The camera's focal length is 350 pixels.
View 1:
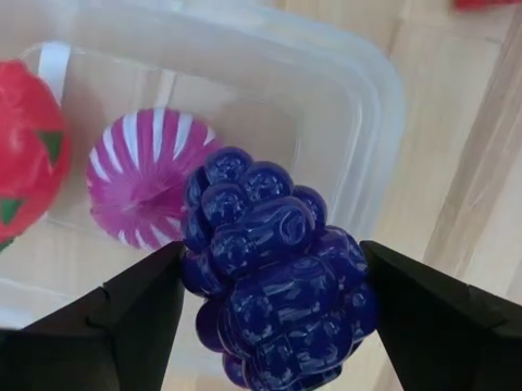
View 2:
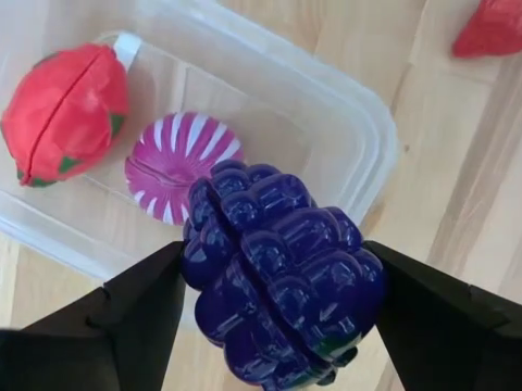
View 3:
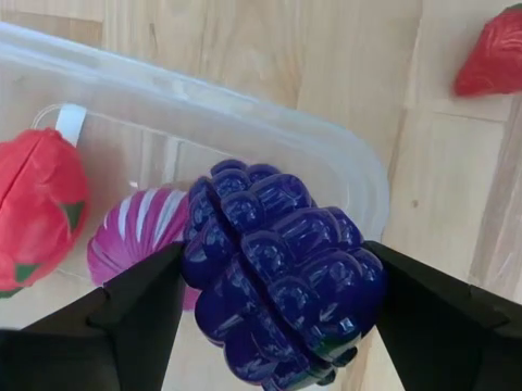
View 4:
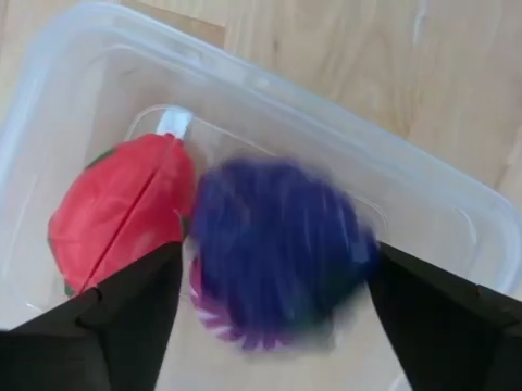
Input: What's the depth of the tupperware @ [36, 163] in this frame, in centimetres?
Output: About 16.1 cm
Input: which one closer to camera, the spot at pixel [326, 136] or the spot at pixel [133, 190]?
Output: The spot at pixel [133, 190]
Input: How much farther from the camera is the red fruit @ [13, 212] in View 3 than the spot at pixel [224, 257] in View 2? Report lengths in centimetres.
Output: 3.5 cm
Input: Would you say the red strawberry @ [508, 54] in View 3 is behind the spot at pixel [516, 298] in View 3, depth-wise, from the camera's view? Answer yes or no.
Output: No
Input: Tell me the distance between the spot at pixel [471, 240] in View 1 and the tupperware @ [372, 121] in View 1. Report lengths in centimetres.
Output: About 7.7 cm
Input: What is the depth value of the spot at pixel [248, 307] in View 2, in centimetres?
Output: About 8.2 cm
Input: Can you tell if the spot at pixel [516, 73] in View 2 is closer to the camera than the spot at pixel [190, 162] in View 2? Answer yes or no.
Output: No
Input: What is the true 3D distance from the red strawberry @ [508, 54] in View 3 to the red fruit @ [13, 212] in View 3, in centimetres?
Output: About 19.4 cm
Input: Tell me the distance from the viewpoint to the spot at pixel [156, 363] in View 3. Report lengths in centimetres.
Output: About 7.8 cm
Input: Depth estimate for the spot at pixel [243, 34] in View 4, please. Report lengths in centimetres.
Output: About 15.6 cm
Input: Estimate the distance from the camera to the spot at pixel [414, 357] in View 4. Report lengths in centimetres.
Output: About 8.2 cm
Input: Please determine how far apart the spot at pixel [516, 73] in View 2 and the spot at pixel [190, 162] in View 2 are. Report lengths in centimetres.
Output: About 17.2 cm
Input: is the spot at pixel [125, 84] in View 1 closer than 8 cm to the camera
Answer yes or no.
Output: No
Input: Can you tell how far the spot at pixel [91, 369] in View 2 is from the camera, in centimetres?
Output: About 5.2 cm
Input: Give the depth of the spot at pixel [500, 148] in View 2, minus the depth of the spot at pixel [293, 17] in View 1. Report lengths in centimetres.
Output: 4.4 cm
